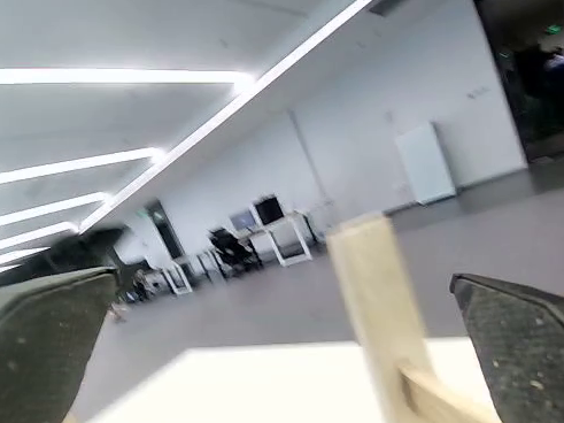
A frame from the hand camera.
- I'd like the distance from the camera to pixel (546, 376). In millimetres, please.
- 59 mm, roughly.
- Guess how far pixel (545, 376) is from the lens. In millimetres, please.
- 60 mm or so.
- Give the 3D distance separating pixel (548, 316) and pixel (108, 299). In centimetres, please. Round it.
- I get 10 cm.
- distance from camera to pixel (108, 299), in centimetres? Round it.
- Close to 9 cm.
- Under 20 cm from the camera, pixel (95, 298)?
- Yes
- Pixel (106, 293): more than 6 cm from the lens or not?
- Yes
